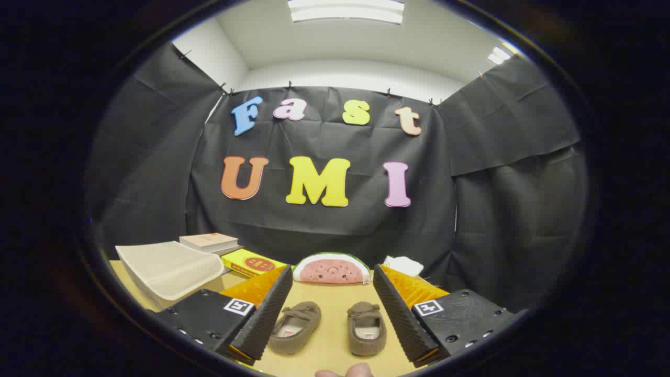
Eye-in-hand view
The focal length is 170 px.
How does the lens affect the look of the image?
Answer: Fisheye distortion with dark, rounded edges.
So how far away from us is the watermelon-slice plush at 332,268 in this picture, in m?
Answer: ~0.563 meters
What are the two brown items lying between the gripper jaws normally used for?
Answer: They are shoes, worn on the feet to protect and cover them.
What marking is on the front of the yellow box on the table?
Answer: It has a red oval with lettering inside it.
